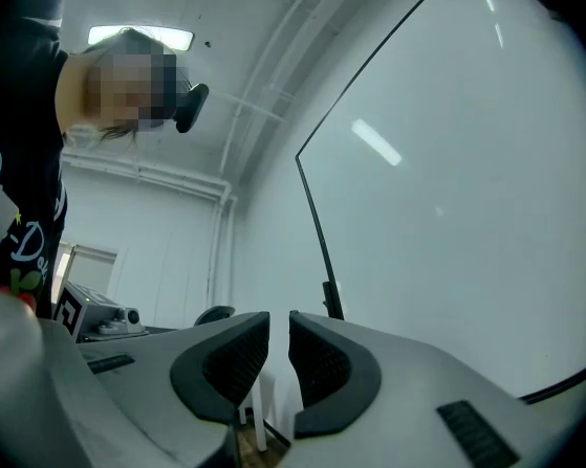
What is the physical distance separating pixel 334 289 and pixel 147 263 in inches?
75.37

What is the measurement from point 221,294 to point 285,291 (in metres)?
0.939

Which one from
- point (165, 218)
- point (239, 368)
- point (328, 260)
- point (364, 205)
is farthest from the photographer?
point (165, 218)

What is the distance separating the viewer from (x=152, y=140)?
1.730m

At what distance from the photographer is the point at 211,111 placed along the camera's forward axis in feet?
5.605

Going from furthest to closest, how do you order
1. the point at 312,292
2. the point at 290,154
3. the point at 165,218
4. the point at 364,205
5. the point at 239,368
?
the point at 165,218
the point at 290,154
the point at 312,292
the point at 364,205
the point at 239,368

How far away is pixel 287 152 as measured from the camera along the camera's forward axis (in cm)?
152.2

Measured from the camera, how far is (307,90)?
4.618 ft

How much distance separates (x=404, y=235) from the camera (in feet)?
0.862

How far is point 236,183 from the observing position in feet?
8.527

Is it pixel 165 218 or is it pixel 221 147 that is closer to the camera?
pixel 165 218

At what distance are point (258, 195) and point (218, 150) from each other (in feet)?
3.784

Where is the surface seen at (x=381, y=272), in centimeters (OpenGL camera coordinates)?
(17.5, -7.6, -29.0)

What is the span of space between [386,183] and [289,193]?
1080 mm

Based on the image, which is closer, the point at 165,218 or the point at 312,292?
the point at 312,292

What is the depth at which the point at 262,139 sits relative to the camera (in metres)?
2.172

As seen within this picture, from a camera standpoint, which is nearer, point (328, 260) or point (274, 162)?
point (328, 260)

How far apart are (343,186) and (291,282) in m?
0.810

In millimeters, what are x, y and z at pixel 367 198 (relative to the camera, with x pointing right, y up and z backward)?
(171, 81, -343)

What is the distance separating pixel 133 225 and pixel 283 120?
215.9 cm

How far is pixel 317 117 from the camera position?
1158 millimetres

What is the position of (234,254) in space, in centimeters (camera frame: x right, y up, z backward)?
(-75.6, -27.3, -194.5)

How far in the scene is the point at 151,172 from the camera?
61.12 inches
